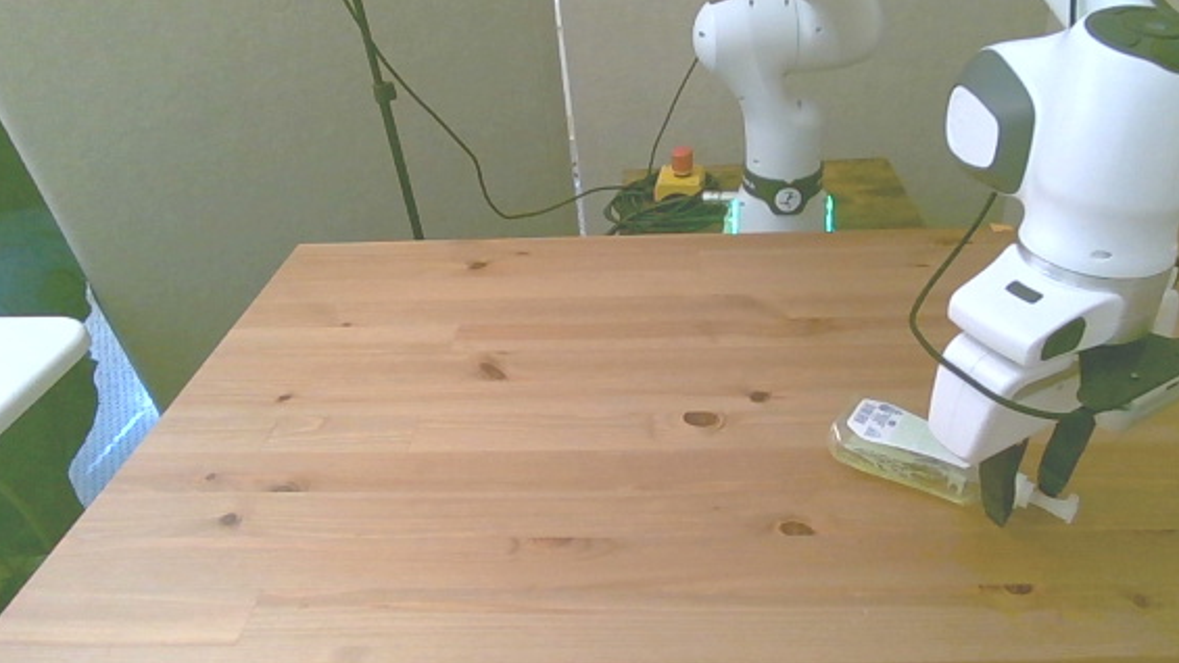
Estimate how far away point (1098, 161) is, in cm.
43.4
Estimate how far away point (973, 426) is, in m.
0.488
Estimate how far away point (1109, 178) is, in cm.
43.4
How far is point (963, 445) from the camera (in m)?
0.499
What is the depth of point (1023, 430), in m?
0.521
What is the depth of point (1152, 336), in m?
0.550
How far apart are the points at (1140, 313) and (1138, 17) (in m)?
0.164
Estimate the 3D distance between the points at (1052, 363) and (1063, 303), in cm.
3.8
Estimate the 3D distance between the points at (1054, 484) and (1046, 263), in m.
0.218
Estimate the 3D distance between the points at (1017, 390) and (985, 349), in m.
0.039
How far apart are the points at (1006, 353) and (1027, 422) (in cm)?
7.9
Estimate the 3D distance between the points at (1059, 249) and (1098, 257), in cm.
2.1
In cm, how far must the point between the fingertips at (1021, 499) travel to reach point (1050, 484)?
2.7
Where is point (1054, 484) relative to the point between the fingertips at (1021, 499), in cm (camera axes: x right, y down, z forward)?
2.6, -1.0, 0.3
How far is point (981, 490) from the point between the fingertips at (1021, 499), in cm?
4.3
